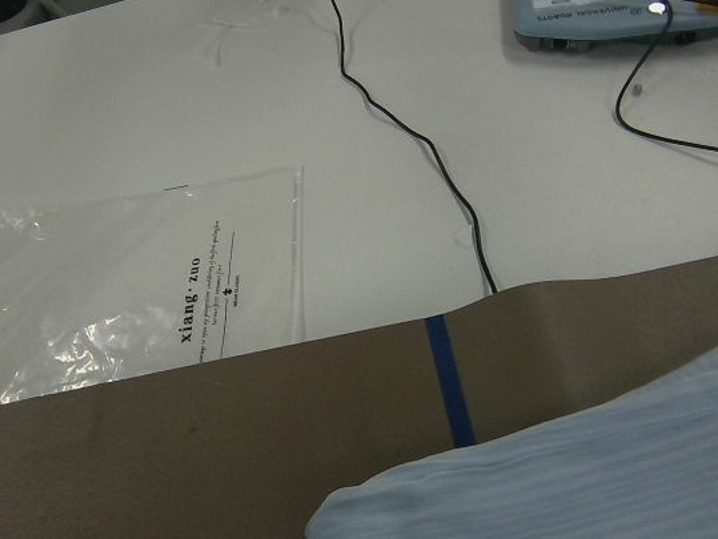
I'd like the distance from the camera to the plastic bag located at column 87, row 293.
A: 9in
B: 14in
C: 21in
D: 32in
C: 21in
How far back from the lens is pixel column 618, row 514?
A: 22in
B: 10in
B: 10in
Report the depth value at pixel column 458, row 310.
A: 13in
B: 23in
A: 13in
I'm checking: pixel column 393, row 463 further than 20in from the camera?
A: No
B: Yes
A: No
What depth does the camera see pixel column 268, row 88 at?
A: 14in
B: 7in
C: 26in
C: 26in
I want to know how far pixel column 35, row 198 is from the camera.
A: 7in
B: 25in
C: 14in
B: 25in
